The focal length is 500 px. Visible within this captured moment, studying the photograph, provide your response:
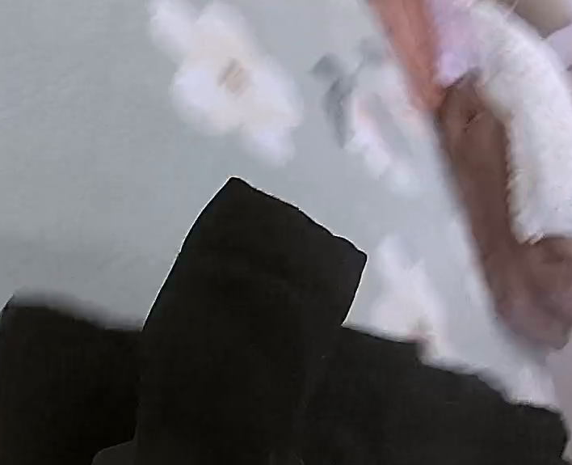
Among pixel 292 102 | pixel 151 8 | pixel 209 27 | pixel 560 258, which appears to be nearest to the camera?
pixel 151 8

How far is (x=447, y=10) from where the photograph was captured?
3.755 ft

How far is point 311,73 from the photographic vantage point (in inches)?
24.28

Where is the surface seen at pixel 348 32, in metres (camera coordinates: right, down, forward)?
(0.128, -0.377, 0.887)

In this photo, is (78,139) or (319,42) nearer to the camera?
(78,139)

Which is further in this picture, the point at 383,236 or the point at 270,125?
the point at 383,236

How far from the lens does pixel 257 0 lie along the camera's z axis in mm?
597

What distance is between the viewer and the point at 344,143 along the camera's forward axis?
594mm

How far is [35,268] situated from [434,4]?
1.237 metres

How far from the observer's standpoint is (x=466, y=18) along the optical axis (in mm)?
1130

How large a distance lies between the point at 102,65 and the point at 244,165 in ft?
0.456

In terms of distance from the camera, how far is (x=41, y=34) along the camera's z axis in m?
0.276

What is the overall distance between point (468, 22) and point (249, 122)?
959 mm

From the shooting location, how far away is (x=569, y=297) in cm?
88.1

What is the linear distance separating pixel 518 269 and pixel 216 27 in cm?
72.1

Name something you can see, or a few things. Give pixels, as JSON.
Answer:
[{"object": "black jacket", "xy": [254, 321]}]

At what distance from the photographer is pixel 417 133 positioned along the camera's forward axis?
947 millimetres

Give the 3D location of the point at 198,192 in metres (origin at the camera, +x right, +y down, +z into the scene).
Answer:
(-0.060, -0.028, 0.336)
